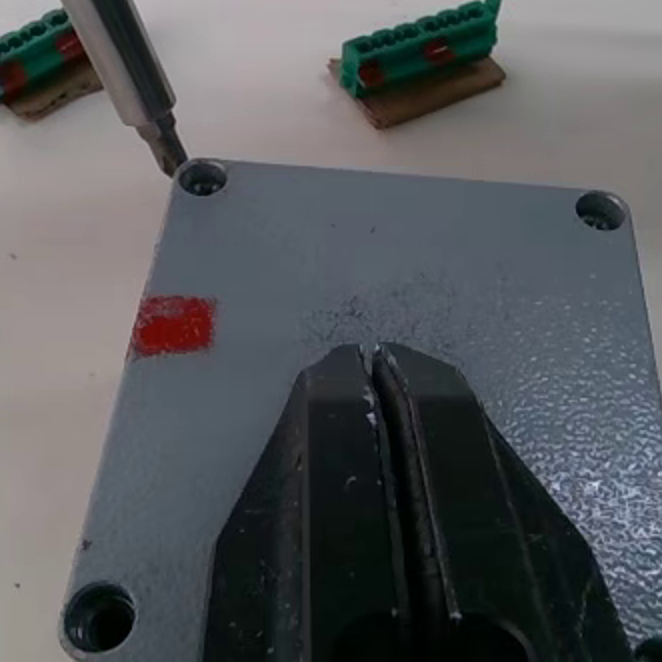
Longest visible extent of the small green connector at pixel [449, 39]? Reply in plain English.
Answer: The maximum extent of the small green connector at pixel [449, 39] is roughly 41 mm.
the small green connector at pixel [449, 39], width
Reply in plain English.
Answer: The estimated width of the small green connector at pixel [449, 39] is 13 mm.
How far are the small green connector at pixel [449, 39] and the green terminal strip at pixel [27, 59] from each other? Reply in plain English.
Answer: A string stretched from the small green connector at pixel [449, 39] to the green terminal strip at pixel [27, 59] would measure 103 mm.
